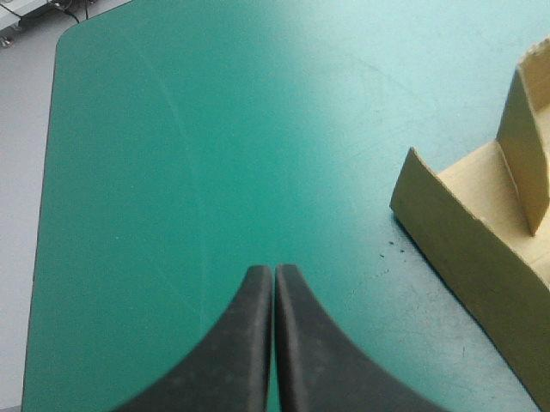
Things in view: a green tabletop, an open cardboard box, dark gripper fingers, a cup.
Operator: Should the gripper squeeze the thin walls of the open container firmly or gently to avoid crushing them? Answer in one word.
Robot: Gently
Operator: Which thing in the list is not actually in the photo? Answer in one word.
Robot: Cup
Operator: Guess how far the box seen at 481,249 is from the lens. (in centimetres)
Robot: 27.0 cm
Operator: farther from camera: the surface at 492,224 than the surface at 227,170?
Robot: no
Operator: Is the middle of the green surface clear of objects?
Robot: Yes, it's clear.
